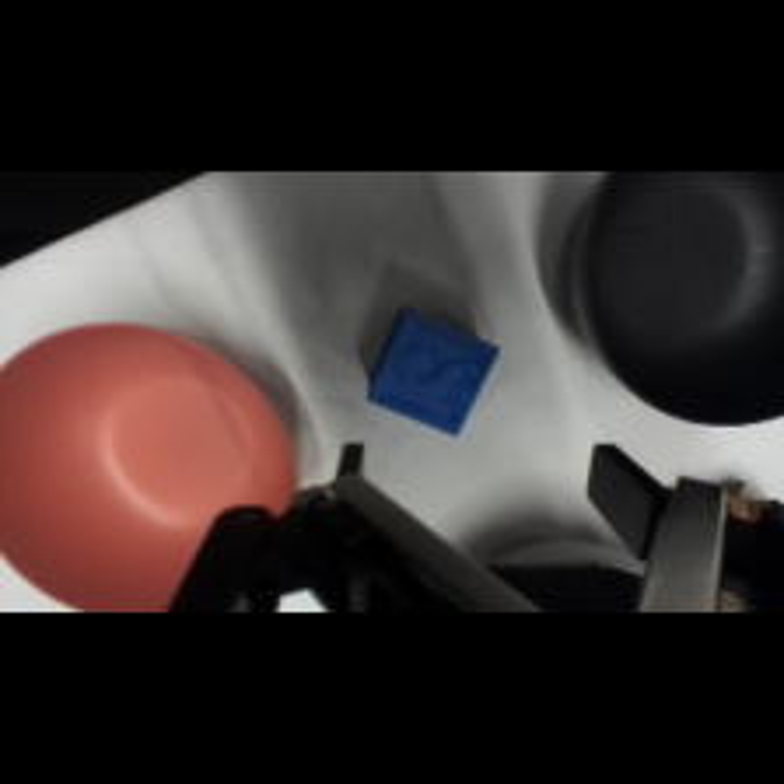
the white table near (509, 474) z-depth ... 29cm
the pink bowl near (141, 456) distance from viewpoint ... 28cm
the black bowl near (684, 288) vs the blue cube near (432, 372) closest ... the blue cube
